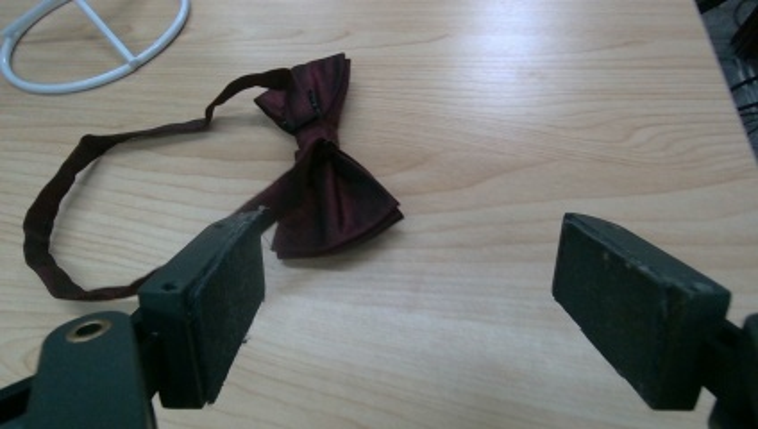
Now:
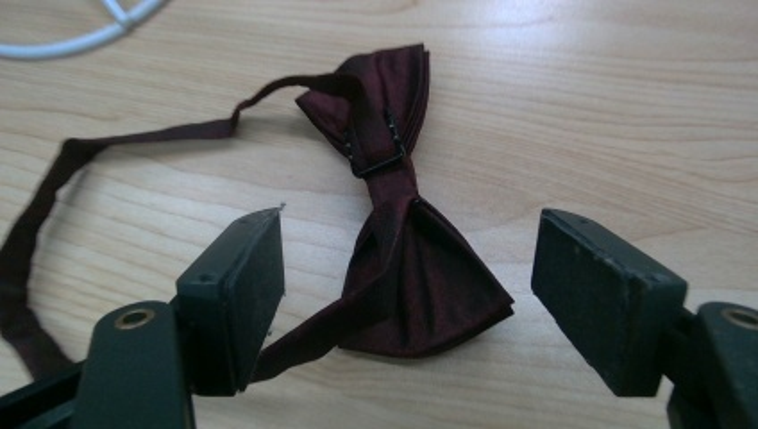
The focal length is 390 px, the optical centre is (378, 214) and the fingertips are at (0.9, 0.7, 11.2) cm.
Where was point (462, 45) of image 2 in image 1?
[380, 57]
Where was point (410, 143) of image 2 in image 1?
[331, 114]
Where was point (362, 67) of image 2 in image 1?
[300, 72]
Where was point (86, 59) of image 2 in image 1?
[103, 90]
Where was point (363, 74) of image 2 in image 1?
[301, 77]
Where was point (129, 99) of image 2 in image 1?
[133, 113]
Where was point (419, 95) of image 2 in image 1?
[339, 85]
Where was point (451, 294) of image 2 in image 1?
[357, 206]
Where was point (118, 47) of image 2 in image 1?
[127, 80]
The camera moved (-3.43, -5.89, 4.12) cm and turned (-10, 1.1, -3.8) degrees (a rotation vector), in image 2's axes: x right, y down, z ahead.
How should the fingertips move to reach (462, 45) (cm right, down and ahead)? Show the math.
In image 1: (380, 57)
Lens distortion: small
With the camera's turn undone = (380, 57) rotated by (10, -1.1, 3.8) degrees = (386, -29)
Shift in x = 386 - 462 = -76 px
Pixels from centre = 386 - 378 = 8 px
Depth = (focal length × move right - pixels from centre × move ahead) / shift = (390 × (-3.43) - 8 × 4.12) / (-76) = (-1337.7 - 32.96) / (-76) = -1370.66 / (-76) = 18.0 cm
Right of the camera = (x - centre x) × depth / focal length = (462 - 378) × 18.0 / 390 = 3.9 cm
Down from the camera = (y - centre y) × depth / focal length = (45 - 214) × 18.0 / 390 = -7.8 cm
Offset = (right, down, depth) - fingertips = (3.9, -7.8, 18.0) - (0.9, 0.7, 11.2) = (3.0, -8.5, 6.8) cm
Is that point where the fingertips would close? no
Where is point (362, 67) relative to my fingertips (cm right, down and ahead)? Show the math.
In image 1: (300, 72)
Lens distortion: small
With the camera's turn undone = (300, 72) rotated by (10, -1.1, 3.8) degrees = (298, -18)
Shift in y = -18 - 67 = -85 px
Pixels from centre = -18 - 214 = -232 px
Depth = (focal length × move down - pixels from centre × move ahead) / shift = (390 × (-5.89) - (-232) × 4.12) / (-85) = (-2297.1 - (-955.84)) / (-85) = -1341.26 / (-85) = 15.8 cm
Right of the camera = (x - centre x) × depth / focal length = (362 - 378) × 15.8 / 390 = -0.6 cm
Down from the camera = (y - centre y) × depth / focal length = (67 - 214) × 15.8 / 390 = -6.0 cm
Offset = (right, down, depth) - fingertips = (-0.6, -6.0, 15.8) - (0.9, 0.7, 11.2) = (-1.5, -6.7, 4.6) cm
Is that point where the fingertips would close? no
